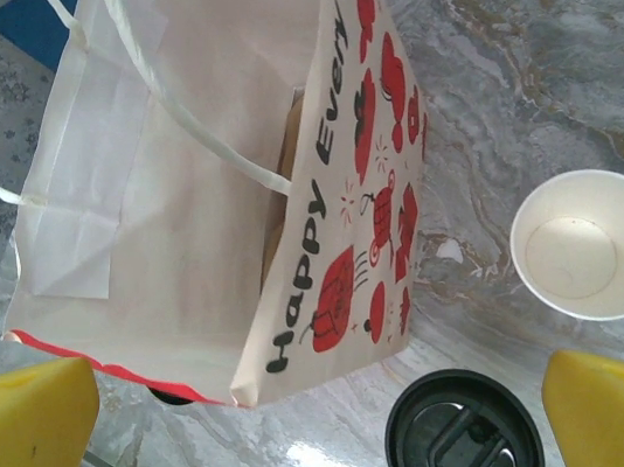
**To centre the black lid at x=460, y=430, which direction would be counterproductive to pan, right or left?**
Left

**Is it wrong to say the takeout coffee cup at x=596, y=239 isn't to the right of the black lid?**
Yes

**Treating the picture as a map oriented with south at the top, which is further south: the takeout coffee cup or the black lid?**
The takeout coffee cup

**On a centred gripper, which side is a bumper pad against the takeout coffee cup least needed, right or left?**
Left

